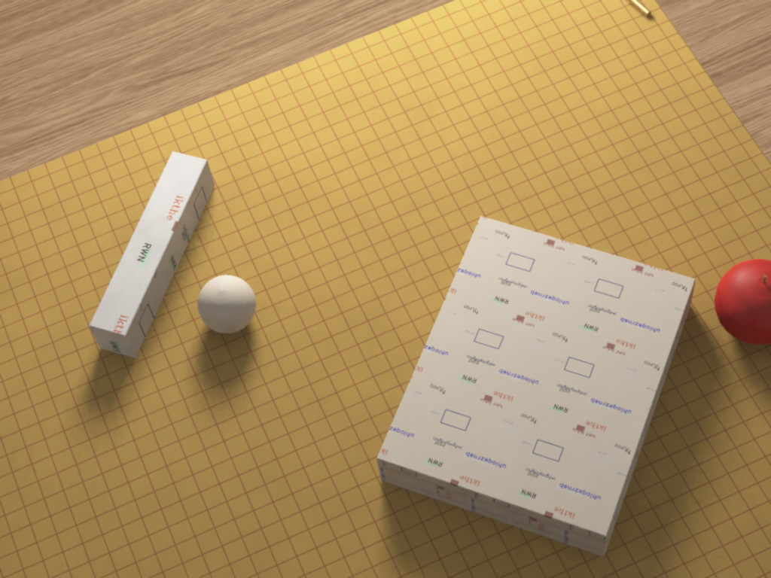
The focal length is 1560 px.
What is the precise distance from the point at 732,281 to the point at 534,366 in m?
0.19

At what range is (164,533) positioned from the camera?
4.496 ft

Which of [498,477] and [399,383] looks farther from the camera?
[399,383]

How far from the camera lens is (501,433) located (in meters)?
1.34

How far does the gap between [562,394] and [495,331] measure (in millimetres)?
85

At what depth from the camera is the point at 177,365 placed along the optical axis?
1452mm

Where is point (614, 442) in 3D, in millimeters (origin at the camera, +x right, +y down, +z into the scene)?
(195, 130, 1328)

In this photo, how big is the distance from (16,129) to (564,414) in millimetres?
1373

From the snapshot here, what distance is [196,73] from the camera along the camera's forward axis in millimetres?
2476

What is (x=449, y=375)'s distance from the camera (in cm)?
137.0

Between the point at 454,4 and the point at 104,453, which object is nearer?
the point at 104,453

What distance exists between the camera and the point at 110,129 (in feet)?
7.99

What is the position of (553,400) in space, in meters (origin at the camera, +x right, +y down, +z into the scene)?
(0.146, 0.097, 1.351)

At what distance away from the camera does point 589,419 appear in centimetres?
134.0

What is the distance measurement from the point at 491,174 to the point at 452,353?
23.0 cm

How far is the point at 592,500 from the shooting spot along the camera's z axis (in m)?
1.30

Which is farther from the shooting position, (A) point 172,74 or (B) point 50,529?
(A) point 172,74
